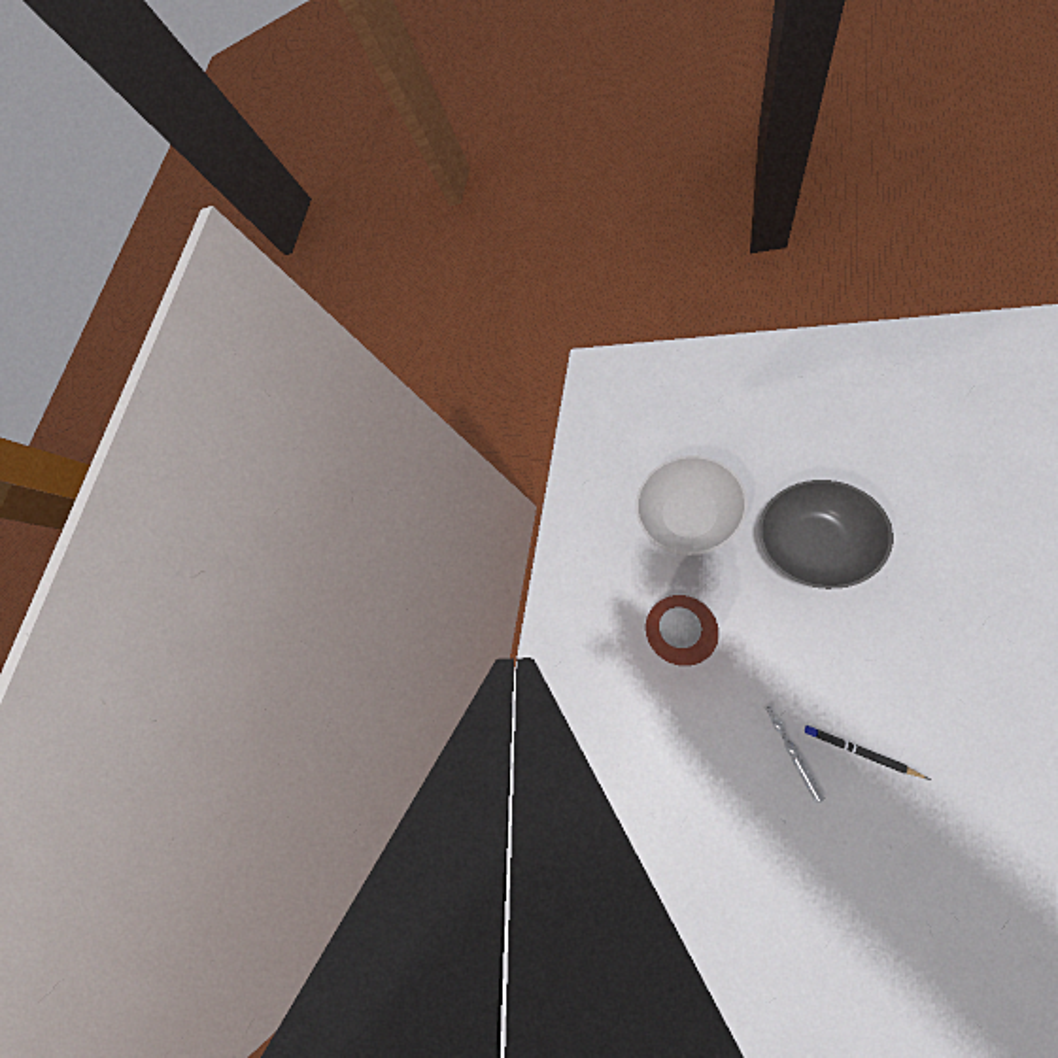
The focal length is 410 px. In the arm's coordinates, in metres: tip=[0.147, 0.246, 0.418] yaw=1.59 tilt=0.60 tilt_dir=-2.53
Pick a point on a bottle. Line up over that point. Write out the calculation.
Bottle: at (682, 630)
Going straight down, the gripper lands at: (640, 655)
Gap right in the image ~ 0.046 m
Gap up in the image ~ 0.019 m
Image right, in the arm's axes = (cos(yaw), sin(yaw)) = (cos(1.59), sin(1.59)) = (-0.019, 1.000)
Image up, in the arm's axes = (-sin(yaw), cos(yaw)) = (-1.000, -0.019)
Move = gap right * image right + gap up * image up = 0.046 * (-0.019, 1.000) + 0.019 * (-1.000, -0.019) = (-0.020, 0.046) m
Target = tip + move = (0.147, 0.246) + (-0.020, 0.046) = (0.127, 0.292) m
Length of the move = sqrt((-0.020)**2 + 0.046**2) = 0.050 m
Lined up before the move (within 0.02 m)? 0.050 >= 0.02, so no
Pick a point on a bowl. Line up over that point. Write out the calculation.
Bowl: at (692, 505)
Going straight down, the gripper lands at: (640, 655)
Gap right in the image ~ 0.069 m
Gap up in the image ~ 0.154 m
Image right, in the arm's axes = (cos(yaw), sin(yaw)) = (cos(1.59), sin(1.59)) = (-0.019, 1.000)
Image up, in the arm's axes = (-sin(yaw), cos(yaw)) = (-1.000, -0.019)
Move = gap right * image right + gap up * image up = 0.069 * (-0.019, 1.000) + 0.154 * (-1.000, -0.019) = (-0.155, 0.066) m
Target = tip + move = (0.147, 0.246) + (-0.155, 0.066) = (-0.008, 0.312) m
Length of the move = sqrt((-0.155)**2 + 0.066**2) = 0.168 m
Lined up before the move (within 0.02 m)? 0.168 >= 0.02, so no
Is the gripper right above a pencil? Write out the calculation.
Pencil: at (862, 752)
Going straight down, the gripper lands at: (640, 655)
Gap right in the image ~ 0.172 m
Gap up in the image ~ -0.079 m
Image right, in the arm's axes = (cos(yaw), sin(yaw)) = (cos(1.59), sin(1.59)) = (-0.019, 1.000)
Image up, in the arm's axes = (-sin(yaw), cos(yaw)) = (-1.000, -0.019)
Move = gap right * image right + gap up * image up = 0.172 * (-0.019, 1.000) + (-0.079) * (-1.000, -0.019) = (0.076, 0.174) m
Target = tip + move = (0.147, 0.246) + (0.076, 0.174) = (0.223, 0.420) m
Length of the move = sqrt(0.076**2 + 0.174**2) = 0.190 m
Lined up (within 0.02 m)? 0.190 >= 0.02, so no
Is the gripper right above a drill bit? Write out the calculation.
Drill bit: at (796, 758)
Going straight down, the gripper lands at: (640, 655)
Gap right in the image ~ 0.123 m
Gap up in the image ~ -0.086 m
Image right, in the arm's axes = (cos(yaw), sin(yaw)) = (cos(1.59), sin(1.59)) = (-0.019, 1.000)
Image up, in the arm's axes = (-sin(yaw), cos(yaw)) = (-1.000, -0.019)
Move = gap right * image right + gap up * image up = 0.123 * (-0.019, 1.000) + (-0.086) * (-1.000, -0.019) = (0.084, 0.125) m
Target = tip + move = (0.147, 0.246) + (0.084, 0.125) = (0.231, 0.371) m
Length of the move = sqrt(0.084**2 + 0.125**2) = 0.151 m
Lined up (within 0.02 m)? 0.151 >= 0.02, so no
